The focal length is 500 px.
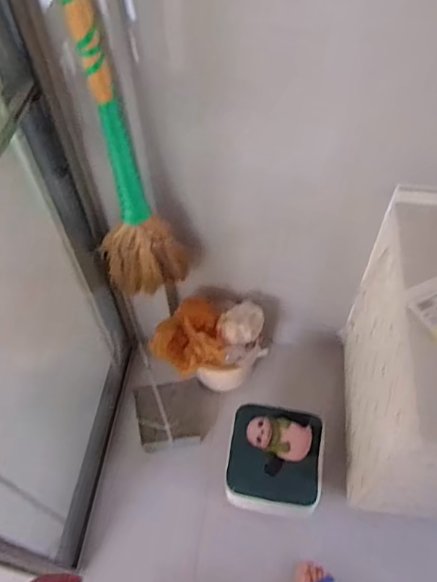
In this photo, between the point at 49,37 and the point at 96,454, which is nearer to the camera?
the point at 49,37

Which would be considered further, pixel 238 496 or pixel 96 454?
pixel 96 454

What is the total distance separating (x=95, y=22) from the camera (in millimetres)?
869

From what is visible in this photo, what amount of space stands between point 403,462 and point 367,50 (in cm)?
105.5

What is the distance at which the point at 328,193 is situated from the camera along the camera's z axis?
159.7 centimetres

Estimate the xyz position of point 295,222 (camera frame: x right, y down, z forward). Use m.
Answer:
(0.259, -0.232, 1.672)

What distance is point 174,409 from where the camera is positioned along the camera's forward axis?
168.7 centimetres

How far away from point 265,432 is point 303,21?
116.8 cm

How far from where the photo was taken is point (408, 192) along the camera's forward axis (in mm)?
1160

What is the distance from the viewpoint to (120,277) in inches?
55.84

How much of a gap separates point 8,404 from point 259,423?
30.06 inches

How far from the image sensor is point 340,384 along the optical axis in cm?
175.4

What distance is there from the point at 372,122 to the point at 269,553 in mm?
1299

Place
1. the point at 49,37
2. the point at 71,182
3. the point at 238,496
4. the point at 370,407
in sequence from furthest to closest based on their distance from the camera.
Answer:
1. the point at 238,496
2. the point at 370,407
3. the point at 71,182
4. the point at 49,37

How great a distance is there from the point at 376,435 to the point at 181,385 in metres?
0.71

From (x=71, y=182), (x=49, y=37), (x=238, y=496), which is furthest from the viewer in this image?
(x=238, y=496)

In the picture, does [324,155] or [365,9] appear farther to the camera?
[324,155]

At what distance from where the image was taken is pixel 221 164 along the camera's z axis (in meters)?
1.71

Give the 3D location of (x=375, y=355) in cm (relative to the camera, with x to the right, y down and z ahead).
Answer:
(40.1, 16.5, 128.3)

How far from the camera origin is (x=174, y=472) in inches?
64.67

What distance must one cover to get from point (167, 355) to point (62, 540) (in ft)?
1.98

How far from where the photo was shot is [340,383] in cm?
175.4

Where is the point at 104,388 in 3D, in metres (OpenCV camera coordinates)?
(-0.376, 0.321, 1.680)
